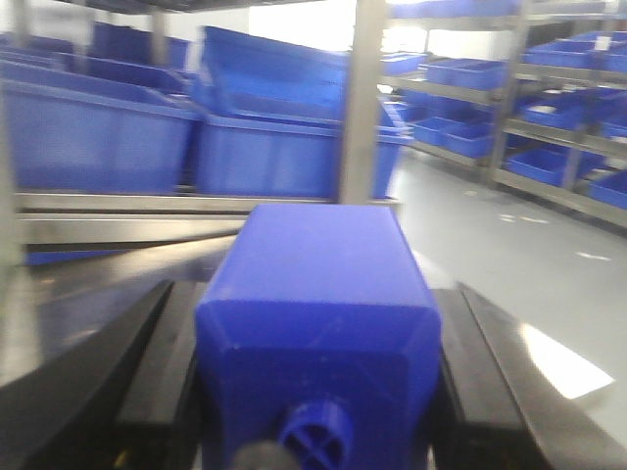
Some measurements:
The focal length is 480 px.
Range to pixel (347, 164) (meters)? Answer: 0.891 m
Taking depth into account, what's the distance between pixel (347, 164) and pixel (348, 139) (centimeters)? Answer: 4.6 cm
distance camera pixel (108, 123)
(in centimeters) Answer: 80.9 cm
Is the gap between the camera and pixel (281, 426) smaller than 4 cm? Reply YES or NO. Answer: NO
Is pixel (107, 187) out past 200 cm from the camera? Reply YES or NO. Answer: NO
